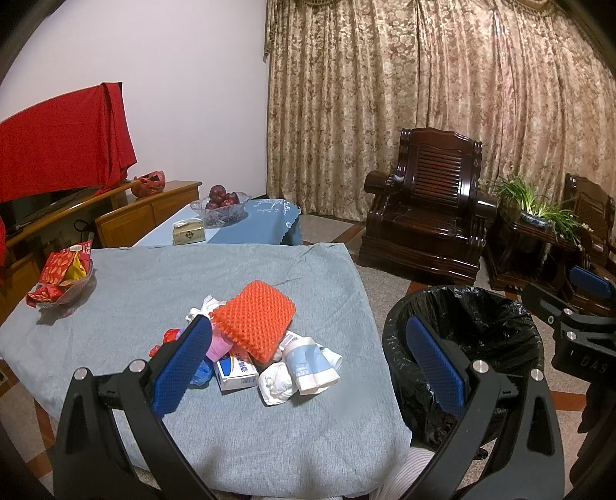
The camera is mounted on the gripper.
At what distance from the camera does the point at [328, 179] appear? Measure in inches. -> 93.4 in
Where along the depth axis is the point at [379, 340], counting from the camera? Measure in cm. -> 36.0 cm
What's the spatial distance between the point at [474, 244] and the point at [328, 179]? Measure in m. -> 1.624 m
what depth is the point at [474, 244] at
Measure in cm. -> 111.6 cm
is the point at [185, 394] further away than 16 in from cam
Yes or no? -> no
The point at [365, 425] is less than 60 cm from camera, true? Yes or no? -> yes
